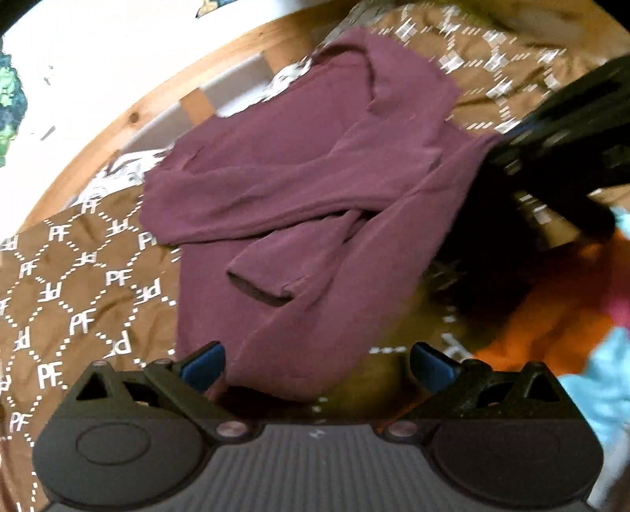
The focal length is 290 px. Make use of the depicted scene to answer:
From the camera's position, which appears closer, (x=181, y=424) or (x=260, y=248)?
(x=181, y=424)

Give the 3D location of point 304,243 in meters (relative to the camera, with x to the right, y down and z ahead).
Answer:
(-0.011, -0.024, 0.235)

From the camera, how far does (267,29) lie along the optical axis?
42.0 centimetres

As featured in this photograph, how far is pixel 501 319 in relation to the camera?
0.16 meters

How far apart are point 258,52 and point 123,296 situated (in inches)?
19.59

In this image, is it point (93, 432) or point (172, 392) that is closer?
point (93, 432)

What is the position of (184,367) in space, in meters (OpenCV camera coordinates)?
(-0.049, 0.035, 0.096)

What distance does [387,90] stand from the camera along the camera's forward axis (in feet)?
1.01

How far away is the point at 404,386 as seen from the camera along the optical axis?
0.16 m

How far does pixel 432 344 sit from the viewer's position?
171 millimetres

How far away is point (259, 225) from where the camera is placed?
0.27 metres

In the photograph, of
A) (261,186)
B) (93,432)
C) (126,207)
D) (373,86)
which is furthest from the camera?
(126,207)

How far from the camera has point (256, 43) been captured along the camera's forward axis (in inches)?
16.86

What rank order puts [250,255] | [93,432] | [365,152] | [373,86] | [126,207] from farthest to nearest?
[126,207], [373,86], [365,152], [250,255], [93,432]

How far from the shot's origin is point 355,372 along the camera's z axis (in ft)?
0.58

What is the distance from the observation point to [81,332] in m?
0.23

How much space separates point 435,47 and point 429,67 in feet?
0.19

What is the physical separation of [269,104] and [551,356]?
44.1 centimetres

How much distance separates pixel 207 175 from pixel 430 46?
0.37 metres

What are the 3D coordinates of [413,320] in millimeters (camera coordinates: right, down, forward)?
(64, 31, 186)

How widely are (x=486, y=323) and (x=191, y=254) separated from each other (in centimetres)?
27.9

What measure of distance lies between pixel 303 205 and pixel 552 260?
20.8 centimetres

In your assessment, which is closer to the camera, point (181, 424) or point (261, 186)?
point (181, 424)
